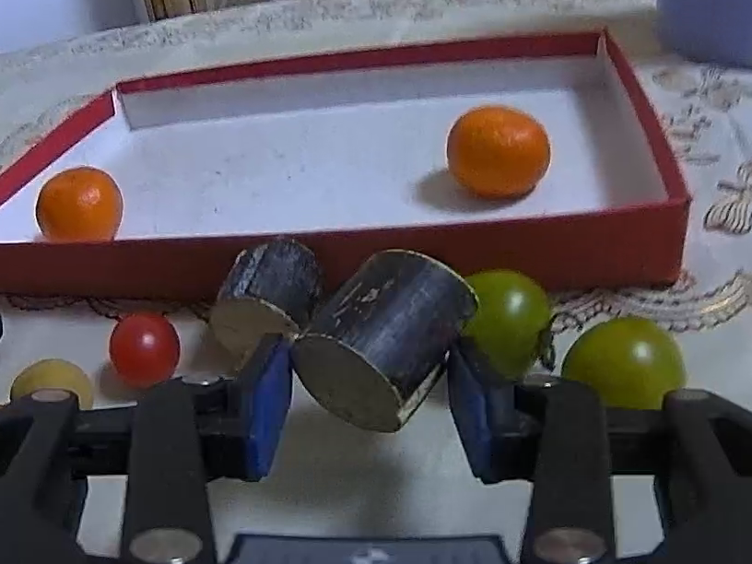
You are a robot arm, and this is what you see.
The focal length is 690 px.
**When the small red tomato seen at (144, 340) is spotted after the green tomato seen at (629, 361) during a straight side-to-side glance across the photo, toward which side, left or right, is the glance moving?**
left

**If the image were rotated 180 degrees, which side of the green tomato seen at (629, 361) would the small red tomato seen at (144, 340) be on, left or right?**
right

**Would tapping the mandarin seen at (497, 145) from the left move it closer to the middle of the image?**
no

**At a constant speed, which of the mandarin seen at (497, 145) or the green tomato seen at (629, 361) would the camera reach later if heading straight for it?**
the mandarin

**Moving at the same steady speed straight from the camera, which could the gripper reach first, the mandarin seen at (497, 145) or the green tomato seen at (629, 361)?**
the green tomato

**In pixel coordinates where y counts downward from the top row, which of the small red tomato seen at (144, 340) or the mandarin seen at (497, 145) has the smaller y value?**
the mandarin

